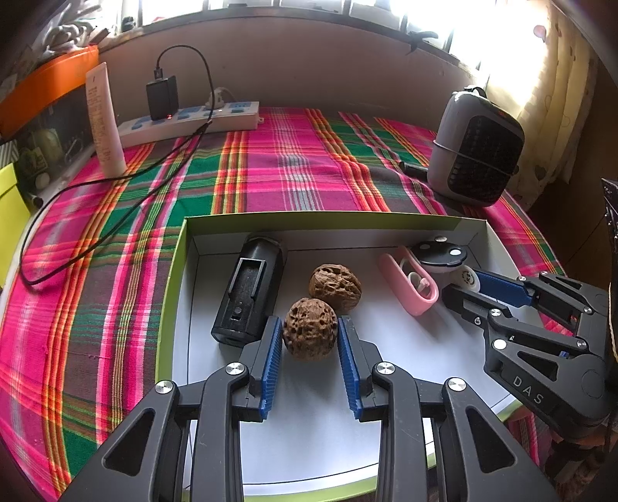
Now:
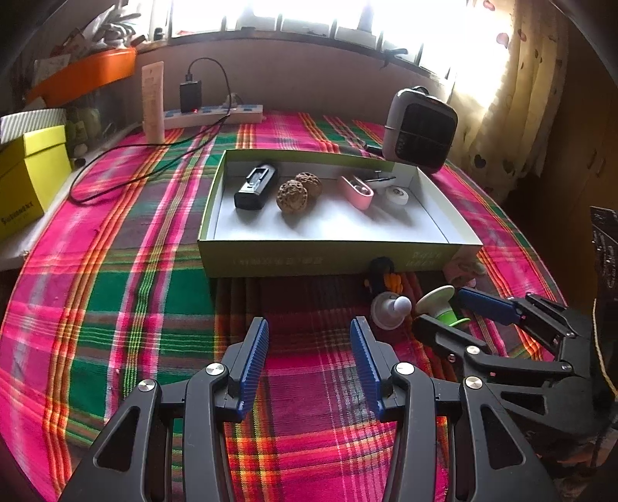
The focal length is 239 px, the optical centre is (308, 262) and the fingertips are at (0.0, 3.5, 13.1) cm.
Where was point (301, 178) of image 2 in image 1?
[324, 286]
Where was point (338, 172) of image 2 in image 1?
[379, 239]
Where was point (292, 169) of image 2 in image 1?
[306, 241]
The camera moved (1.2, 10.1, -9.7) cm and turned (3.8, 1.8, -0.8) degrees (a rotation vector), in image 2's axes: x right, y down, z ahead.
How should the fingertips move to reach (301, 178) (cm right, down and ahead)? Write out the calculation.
In image 1: (324, 286)
Lens distortion: small
Corrected for the turn = (324, 286) rotated by (-3.8, -1.8, 0.8) degrees = (316, 302)
Parallax in y = 302 - 178 = 124 px
Pixels from centre = 302 - 262 = 40 px
Depth = (focal length × move down - pixels from centre × move ahead) / parallax = (239 × 10.1 - 40 × (-9.7)) / 124 = (2413.9 - (-388)) / 124 = 2801.9 / 124 = 22.6 cm
Right of the camera ≈ -0.8 cm
Down from the camera ≈ -8.3 cm
Offset = (right, down, depth) - fingertips = (-0.8, -8.3, 22.6) - (0.0, 3.5, 13.1) = (-0.8, -11.8, 9.5) cm
Would closing now pinch that exact spot? no
